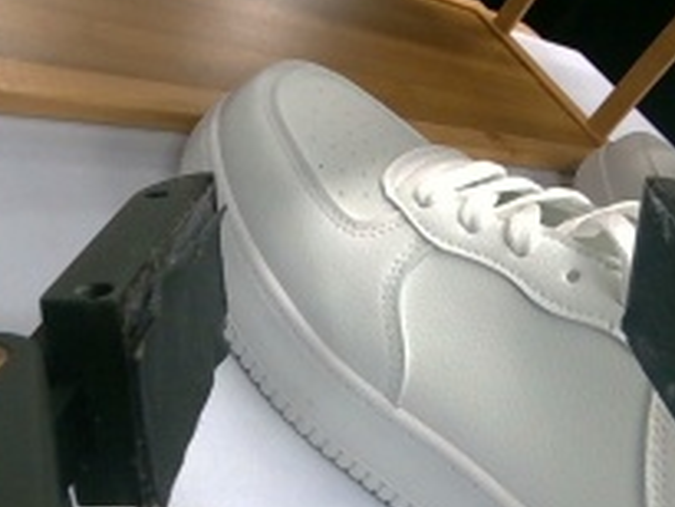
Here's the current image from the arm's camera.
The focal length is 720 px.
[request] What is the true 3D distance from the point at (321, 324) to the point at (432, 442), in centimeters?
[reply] Around 4.6 cm, point to point.
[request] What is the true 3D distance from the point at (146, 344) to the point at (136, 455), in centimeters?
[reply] Around 1.2 cm, point to point.
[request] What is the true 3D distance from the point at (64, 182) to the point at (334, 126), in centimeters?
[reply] Around 9.3 cm, point to point.
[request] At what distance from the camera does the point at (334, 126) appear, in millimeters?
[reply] About 238 mm.
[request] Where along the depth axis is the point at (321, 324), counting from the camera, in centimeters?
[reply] 20.6 cm, roughly.
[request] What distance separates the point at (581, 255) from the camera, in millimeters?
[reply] About 192 mm from the camera.
